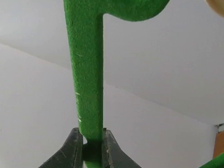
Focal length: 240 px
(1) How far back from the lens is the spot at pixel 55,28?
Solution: ~68.6 cm.
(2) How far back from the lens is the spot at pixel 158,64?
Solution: ~68.7 cm.
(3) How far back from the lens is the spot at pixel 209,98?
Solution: ~75.9 cm.
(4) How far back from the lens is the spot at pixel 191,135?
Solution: ~88.0 cm.
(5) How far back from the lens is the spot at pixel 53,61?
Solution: ~85.3 cm.
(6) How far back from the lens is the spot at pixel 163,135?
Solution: ~85.1 cm.
